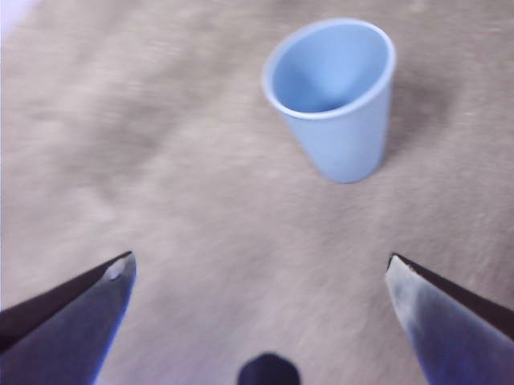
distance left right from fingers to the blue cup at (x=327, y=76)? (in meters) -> That's 0.049 meters to the right.
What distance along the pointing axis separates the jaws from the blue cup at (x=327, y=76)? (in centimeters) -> 17.5 centimeters along the approach axis.
